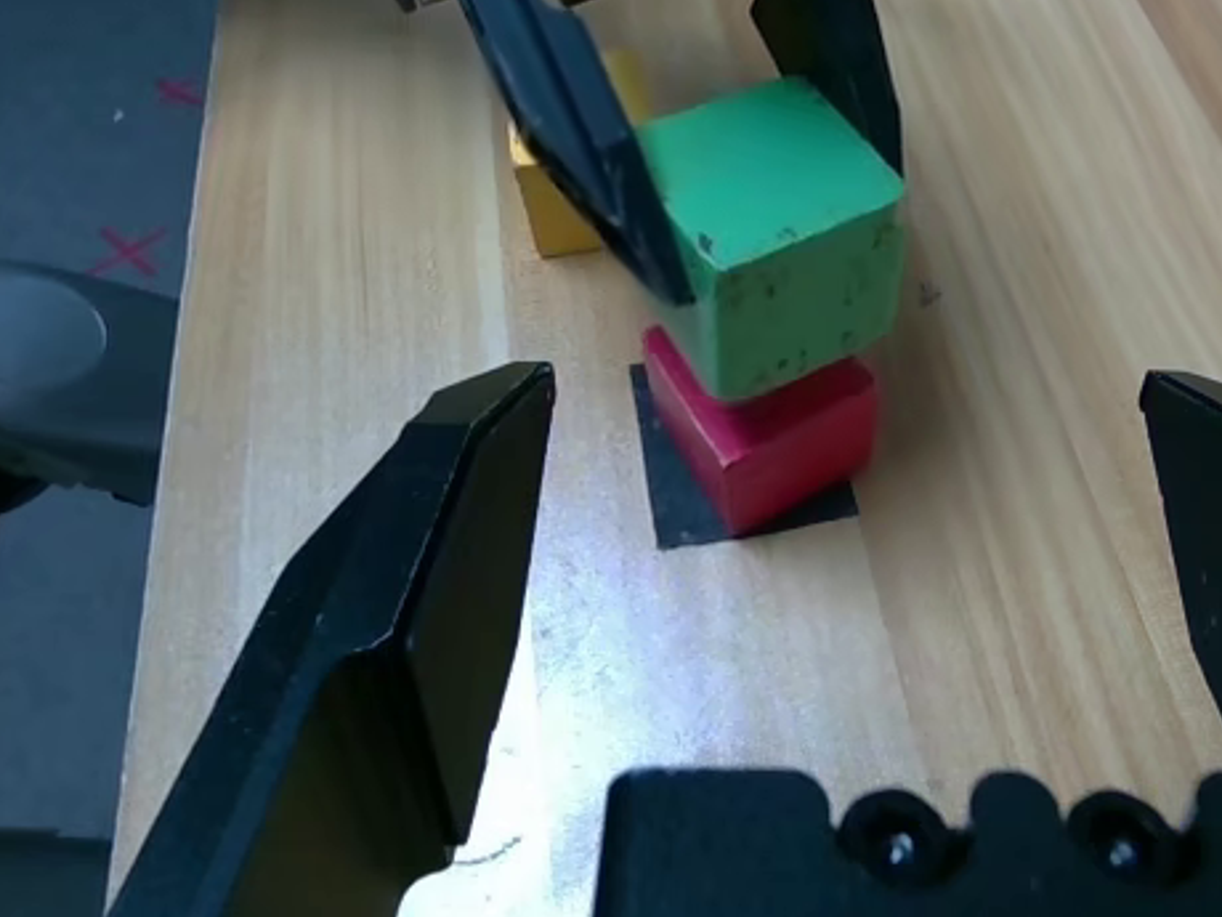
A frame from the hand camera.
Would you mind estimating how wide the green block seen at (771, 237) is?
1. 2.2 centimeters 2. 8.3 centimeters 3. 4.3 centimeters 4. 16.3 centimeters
3

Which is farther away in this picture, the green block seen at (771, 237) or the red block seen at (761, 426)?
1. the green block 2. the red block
2

